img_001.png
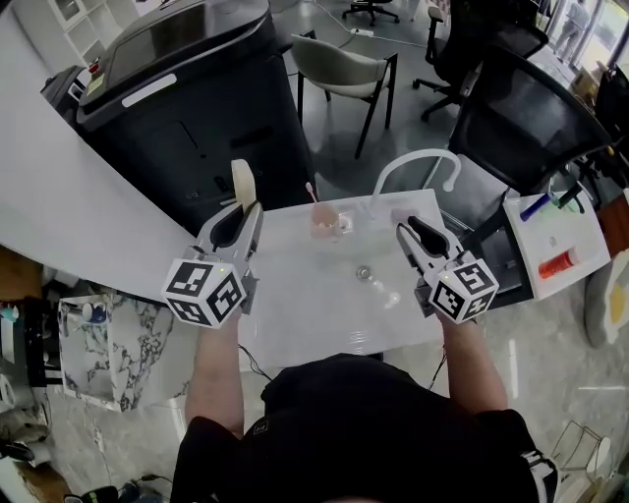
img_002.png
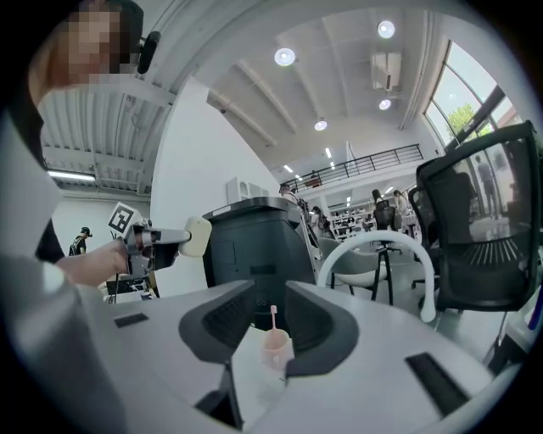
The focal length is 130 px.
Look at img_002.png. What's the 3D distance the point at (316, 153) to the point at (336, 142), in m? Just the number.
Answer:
1.04
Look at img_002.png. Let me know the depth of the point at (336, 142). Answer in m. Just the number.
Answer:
4.85
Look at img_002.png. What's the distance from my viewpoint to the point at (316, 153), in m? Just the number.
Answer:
5.32
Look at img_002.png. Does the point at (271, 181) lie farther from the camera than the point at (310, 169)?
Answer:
no
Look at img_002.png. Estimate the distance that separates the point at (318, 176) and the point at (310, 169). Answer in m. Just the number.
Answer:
0.70
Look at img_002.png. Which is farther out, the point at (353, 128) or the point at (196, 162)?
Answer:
point at (353, 128)
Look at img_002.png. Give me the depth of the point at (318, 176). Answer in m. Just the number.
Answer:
5.52
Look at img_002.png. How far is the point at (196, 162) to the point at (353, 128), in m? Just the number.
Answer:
6.35
